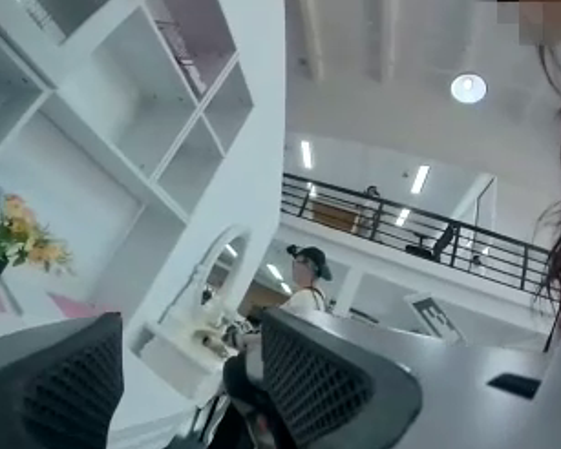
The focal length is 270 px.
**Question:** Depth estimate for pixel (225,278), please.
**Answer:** 224.4 centimetres

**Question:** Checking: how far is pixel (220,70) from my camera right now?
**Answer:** 94.0 centimetres

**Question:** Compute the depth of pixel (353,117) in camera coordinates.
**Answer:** 626.0 centimetres

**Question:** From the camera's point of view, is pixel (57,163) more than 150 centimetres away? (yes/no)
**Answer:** no

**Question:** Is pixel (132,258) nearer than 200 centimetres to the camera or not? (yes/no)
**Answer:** yes

